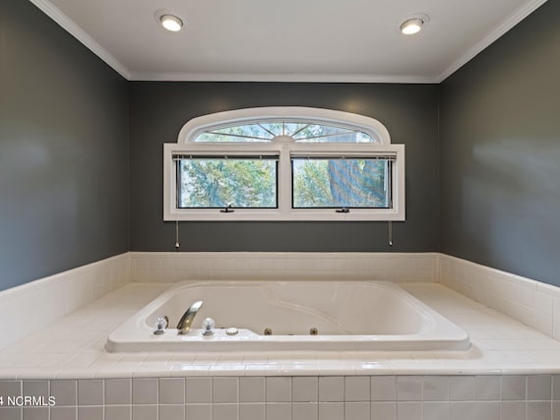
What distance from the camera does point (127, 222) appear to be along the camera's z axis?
225cm

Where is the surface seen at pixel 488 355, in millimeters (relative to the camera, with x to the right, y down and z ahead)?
(821, 574, 1125)

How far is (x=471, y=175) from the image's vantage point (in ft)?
6.18

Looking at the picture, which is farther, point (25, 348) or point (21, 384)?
point (25, 348)

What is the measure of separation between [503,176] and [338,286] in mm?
1232

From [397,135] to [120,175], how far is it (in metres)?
2.14

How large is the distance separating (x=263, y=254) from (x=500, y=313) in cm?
153

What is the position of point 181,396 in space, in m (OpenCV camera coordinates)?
(-0.34, 0.65, 1.01)

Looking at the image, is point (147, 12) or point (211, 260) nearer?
point (147, 12)

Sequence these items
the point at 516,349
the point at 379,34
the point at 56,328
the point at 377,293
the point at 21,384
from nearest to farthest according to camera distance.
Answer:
1. the point at 21,384
2. the point at 516,349
3. the point at 56,328
4. the point at 379,34
5. the point at 377,293

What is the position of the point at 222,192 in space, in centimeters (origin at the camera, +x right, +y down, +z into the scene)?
(-46, -14, 233)

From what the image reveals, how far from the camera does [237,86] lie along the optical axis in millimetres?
2238

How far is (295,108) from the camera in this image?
2.24 metres

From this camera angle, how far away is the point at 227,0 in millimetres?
1419

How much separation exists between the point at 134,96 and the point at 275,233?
1.53 m

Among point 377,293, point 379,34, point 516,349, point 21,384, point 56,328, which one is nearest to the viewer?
point 21,384

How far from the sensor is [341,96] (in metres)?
2.24

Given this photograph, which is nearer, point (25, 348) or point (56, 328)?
point (25, 348)

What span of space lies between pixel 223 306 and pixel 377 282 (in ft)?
3.69

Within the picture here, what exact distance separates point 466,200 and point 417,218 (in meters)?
0.39

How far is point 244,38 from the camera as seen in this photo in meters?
1.73

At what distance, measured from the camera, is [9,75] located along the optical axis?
1.28 meters

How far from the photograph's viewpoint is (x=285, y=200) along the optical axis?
7.44 feet
